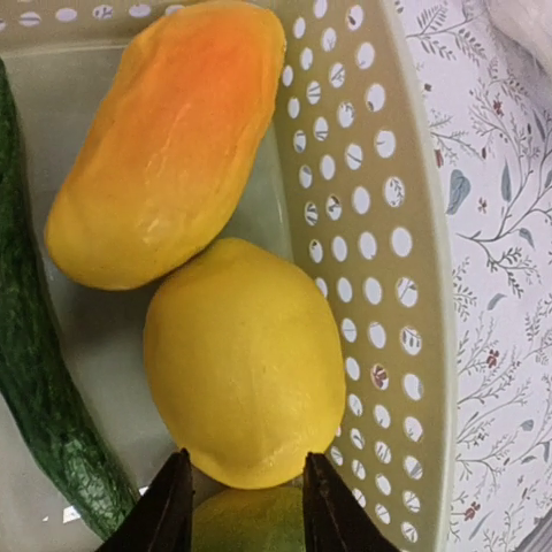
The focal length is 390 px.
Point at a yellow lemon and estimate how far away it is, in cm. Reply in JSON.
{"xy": [244, 357], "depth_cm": 10.4}
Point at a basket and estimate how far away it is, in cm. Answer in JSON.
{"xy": [344, 200], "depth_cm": 13.0}
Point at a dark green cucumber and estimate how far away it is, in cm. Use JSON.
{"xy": [1, 267], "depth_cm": 10.8}
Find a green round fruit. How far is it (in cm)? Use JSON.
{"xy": [236, 520], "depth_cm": 12.3}
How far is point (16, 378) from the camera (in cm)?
10.7
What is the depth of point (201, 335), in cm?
10.7
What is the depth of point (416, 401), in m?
0.109
